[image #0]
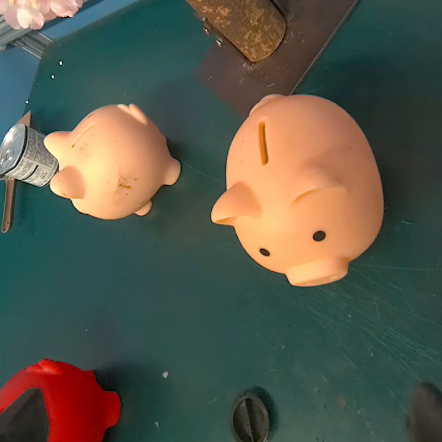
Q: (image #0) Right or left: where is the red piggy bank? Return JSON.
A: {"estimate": "left"}
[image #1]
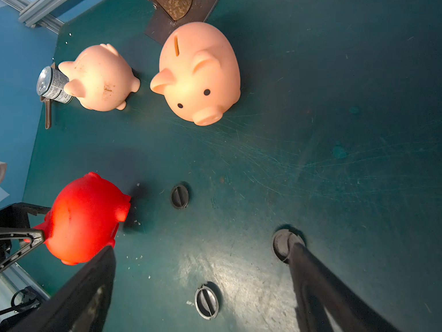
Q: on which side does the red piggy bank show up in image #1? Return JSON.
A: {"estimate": "left"}
